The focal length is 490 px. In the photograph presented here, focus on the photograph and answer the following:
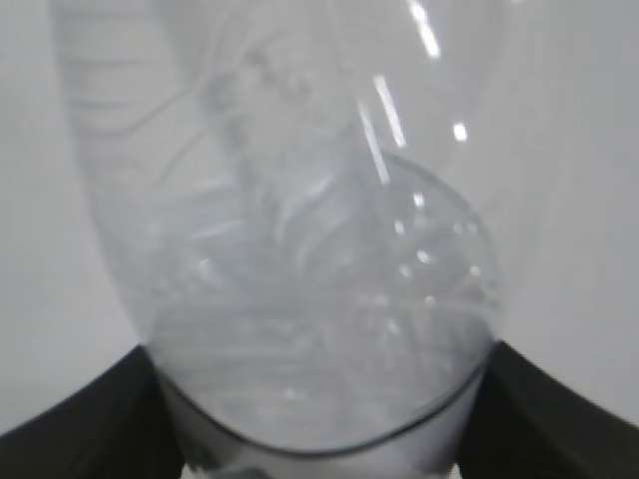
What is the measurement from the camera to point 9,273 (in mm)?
265

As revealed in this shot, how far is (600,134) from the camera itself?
0.286 metres

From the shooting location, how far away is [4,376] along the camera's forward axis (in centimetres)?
26.0
